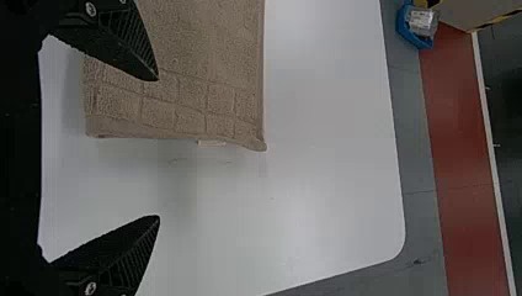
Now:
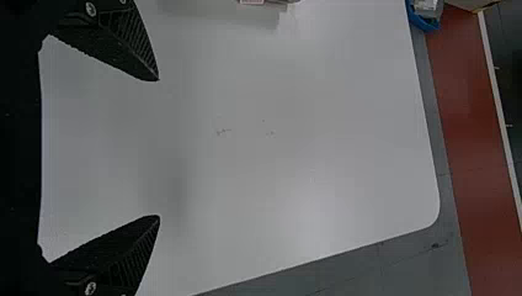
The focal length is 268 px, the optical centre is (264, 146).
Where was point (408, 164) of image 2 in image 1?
[373, 195]
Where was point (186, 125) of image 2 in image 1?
[134, 153]
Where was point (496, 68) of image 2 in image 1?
[487, 88]
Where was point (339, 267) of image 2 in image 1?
hidden
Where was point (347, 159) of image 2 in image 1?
[309, 190]
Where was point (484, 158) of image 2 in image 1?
[470, 176]
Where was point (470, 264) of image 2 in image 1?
[452, 282]
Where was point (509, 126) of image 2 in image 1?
[496, 146]
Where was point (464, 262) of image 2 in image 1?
[446, 279]
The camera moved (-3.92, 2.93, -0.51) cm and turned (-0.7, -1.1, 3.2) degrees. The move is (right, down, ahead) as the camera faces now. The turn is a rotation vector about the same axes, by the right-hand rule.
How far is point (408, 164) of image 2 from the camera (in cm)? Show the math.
In image 1: (373, 195)
Lens distortion: small
Without the rotation = (373, 195) rotated by (0.7, 1.1, -3.2) degrees = (381, 186)
Disparity in x = 381 - 408 = -27 px
Pixels from centre = 381 - 264 = 117 px
Depth = (focal length * move right - pixels from centre * move ahead) / disparity = (268 * (-3.92) - 117 * (-0.51)) / (-27) = (-1050.56 - (-59.67)) / (-27) = -990.89 / (-27) = 36.7 cm
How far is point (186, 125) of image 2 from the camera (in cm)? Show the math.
In image 1: (134, 153)
Lens distortion: small
Without the rotation = (134, 153) rotated by (0.7, 1.1, -3.2) degrees = (141, 157)
Disparity in x = 141 - 186 = -45 px
Pixels from centre = 141 - 264 = -123 px
Depth = (focal length * move right - pixels from centre * move ahead) / disparity = (268 * (-3.92) - (-123) * (-0.51)) / (-45) = (-1050.56 - 62.73) / (-45) = -1113.29 / (-45) = 24.7 cm
